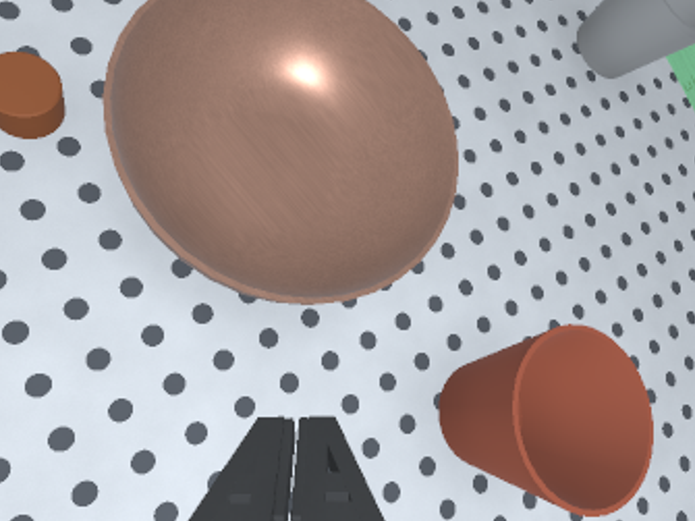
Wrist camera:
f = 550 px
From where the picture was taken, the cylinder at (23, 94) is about 26.3 centimetres away.
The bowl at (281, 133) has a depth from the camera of 33.6 centimetres.
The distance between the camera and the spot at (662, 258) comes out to 45.0 centimetres.
